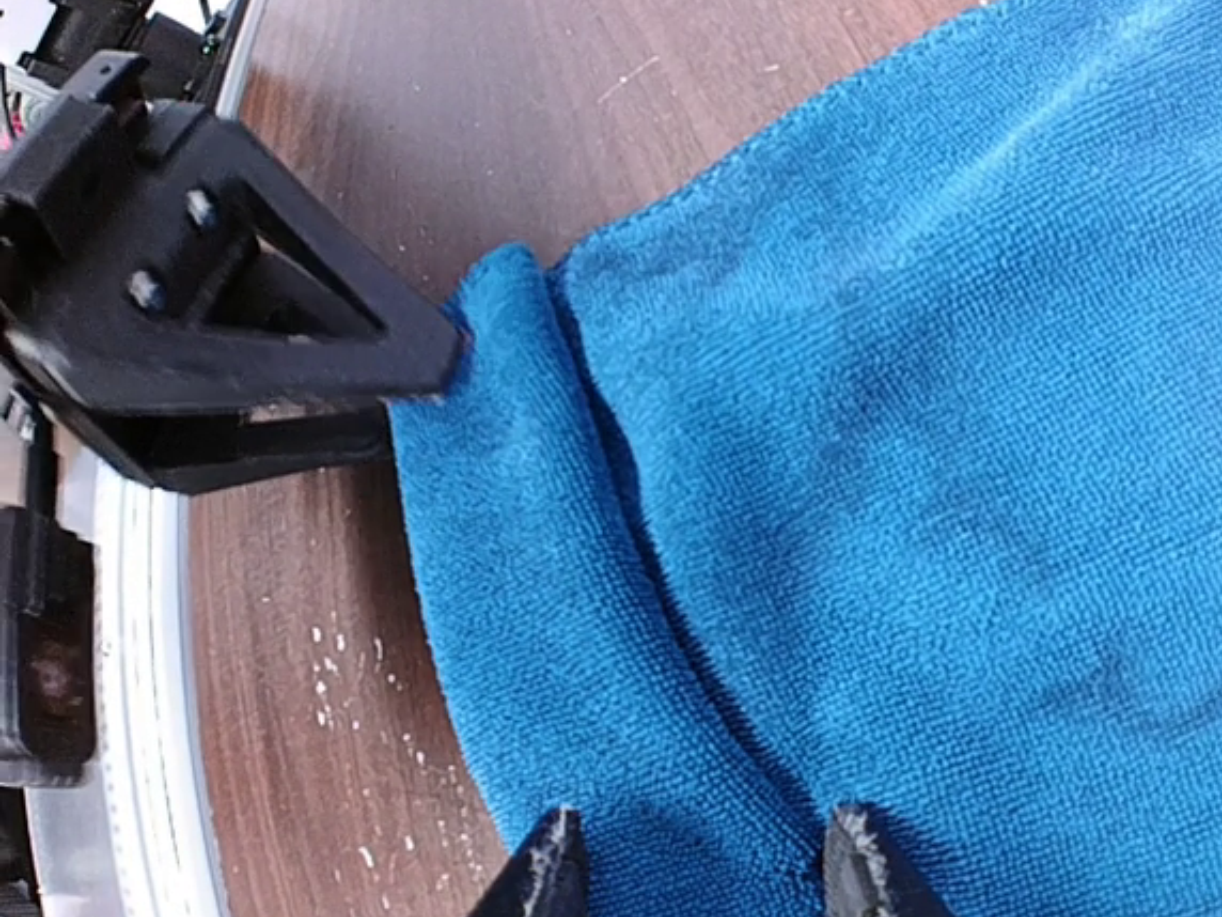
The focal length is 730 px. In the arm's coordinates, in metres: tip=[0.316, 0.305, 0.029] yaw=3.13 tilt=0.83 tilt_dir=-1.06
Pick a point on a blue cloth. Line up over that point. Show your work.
Blue cloth: at (909, 473)
Going straight down, the gripper lands at: (706, 841)
Gap right in the image ≈ 0.030 m
Gap up in the image ≈ 0.050 m
Image right, in the arm's axes = (cos(yaw), sin(yaw)) = (cos(3.13), sin(3.13)) = (-1.000, 0.012)
Image up, in the arm's axes = (-sin(yaw), cos(yaw)) = (-0.012, -1.000)
Move = gap right × image right + gap up × image up = 0.030 × (-1.000, 0.012) + 0.050 × (-0.012, -1.000) = (-0.031, -0.050) m
Goal = tip + move = (0.316, 0.305) + (-0.031, -0.050) = (0.285, 0.255) m
Distance to move = √((-0.031)² + (-0.050)²) = 0.059 m
Lined up before moving (within 0.02 m)? 0.059 ≥ 0.02, so no
